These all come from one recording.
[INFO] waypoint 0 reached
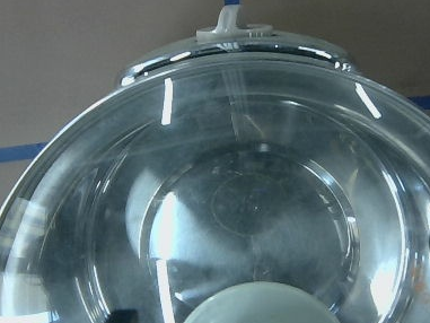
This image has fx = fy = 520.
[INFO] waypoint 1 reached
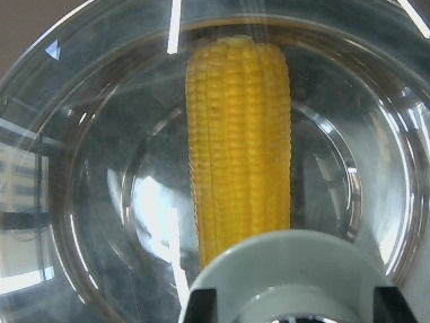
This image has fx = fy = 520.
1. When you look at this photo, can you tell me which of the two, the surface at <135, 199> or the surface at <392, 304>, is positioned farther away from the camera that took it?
the surface at <135, 199>
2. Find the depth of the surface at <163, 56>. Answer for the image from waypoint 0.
~230 mm
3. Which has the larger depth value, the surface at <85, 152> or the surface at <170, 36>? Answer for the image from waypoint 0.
the surface at <170, 36>
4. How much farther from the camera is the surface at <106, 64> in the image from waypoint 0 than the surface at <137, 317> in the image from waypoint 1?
63 mm
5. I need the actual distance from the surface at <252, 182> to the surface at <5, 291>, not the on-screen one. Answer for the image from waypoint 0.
~124 mm
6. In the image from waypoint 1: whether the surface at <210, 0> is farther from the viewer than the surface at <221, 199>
no
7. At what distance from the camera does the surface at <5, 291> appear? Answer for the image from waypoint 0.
~239 mm
